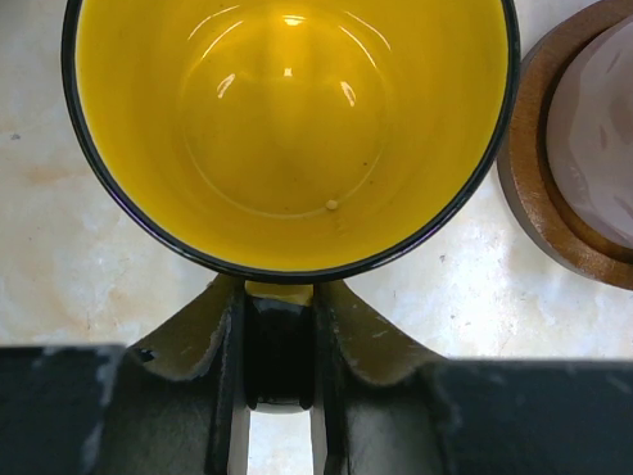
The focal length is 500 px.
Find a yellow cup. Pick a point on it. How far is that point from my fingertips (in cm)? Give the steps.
Where the fingertips would meet: pixel (282, 262), depth ≈ 14.9 cm
Yellow cup: pixel (290, 58), depth ≈ 15.6 cm
Forward = object depth - fingertip depth = 15.6 - 14.9 = 0.7 cm
Right of the fingertips ≈ 0.3 cm
Down from the fingertips ≈ -6.2 cm
Distance = √(forward² + right² + down²) = √(0.7² + 0.3² + (-6.2)²) = 6.2 cm
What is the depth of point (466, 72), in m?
0.11
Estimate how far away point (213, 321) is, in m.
0.09
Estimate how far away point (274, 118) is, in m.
0.16
